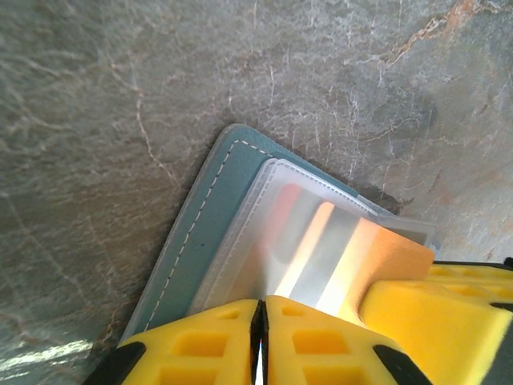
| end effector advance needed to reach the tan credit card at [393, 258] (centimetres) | 2.4 |
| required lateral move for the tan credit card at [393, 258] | right |
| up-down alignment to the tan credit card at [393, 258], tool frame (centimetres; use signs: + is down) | -0.1 |
